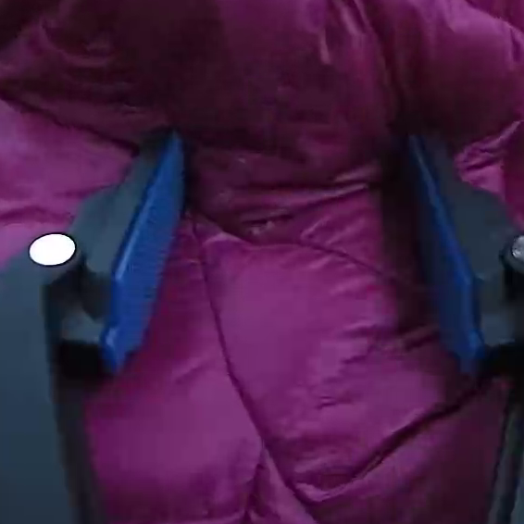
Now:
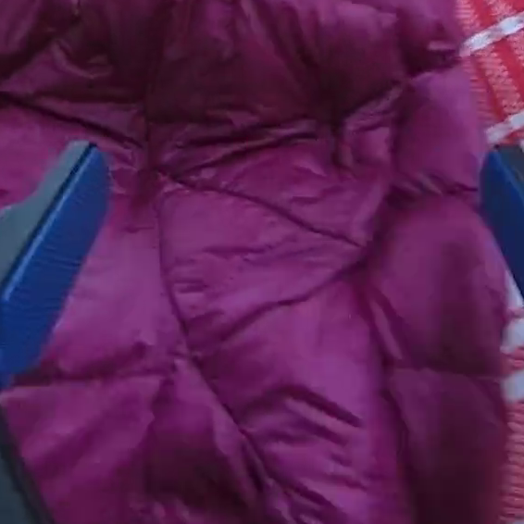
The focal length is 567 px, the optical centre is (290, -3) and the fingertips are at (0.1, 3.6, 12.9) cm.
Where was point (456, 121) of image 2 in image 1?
out of view
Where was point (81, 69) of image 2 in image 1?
[75, 55]
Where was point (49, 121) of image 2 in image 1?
[33, 118]
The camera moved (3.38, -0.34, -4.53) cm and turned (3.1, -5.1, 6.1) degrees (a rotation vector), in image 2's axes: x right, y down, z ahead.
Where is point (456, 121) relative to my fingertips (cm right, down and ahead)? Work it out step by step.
Match in image 1: out of view, so can't triangulate
Depth by eye ≈ 15.6 cm
Right of the camera ≈ 4.8 cm
Down from the camera ≈ 3.6 cm
Offset = (right, down, depth) − fingertips = (4.8, 3.6, 15.6) − (0.1, 3.6, 12.9) = (4.7, 0.0, 2.7) cm
Between the fingers? no
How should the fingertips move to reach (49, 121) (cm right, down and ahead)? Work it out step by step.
Match in image 1: (33, 118)
Lens distortion: too large to triangulate
Depth by eye ≈ 18.9 cm
Right of the camera ≈ -8.7 cm
Down from the camera ≈ 4.5 cm
Offset = (right, down, depth) − fingertips = (-8.7, 4.5, 18.9) − (0.1, 3.6, 12.9) = (-8.8, 0.9, 6.0) cm
Between the fingers? no
